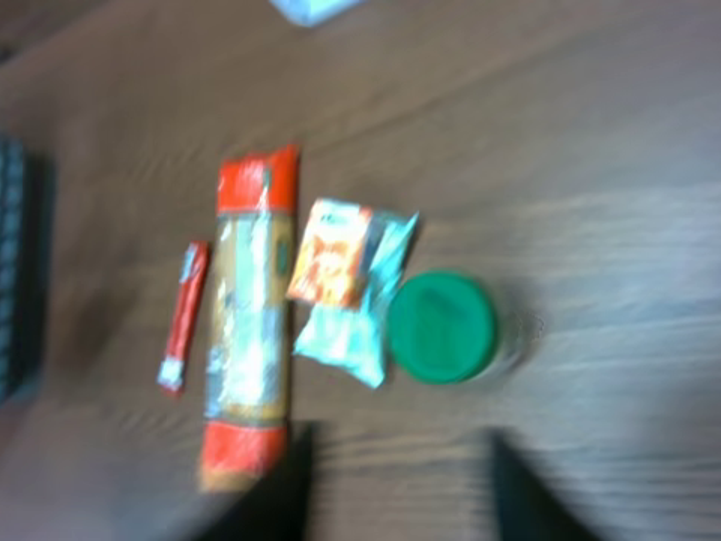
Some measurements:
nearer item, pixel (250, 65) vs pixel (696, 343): Pixel (696, 343)
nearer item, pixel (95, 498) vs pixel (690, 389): Pixel (690, 389)
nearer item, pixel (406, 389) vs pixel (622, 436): Pixel (622, 436)
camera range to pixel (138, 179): 60 centimetres
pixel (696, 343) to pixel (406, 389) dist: 20 centimetres
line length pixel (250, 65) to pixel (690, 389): 49 centimetres
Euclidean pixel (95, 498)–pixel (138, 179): 37 centimetres
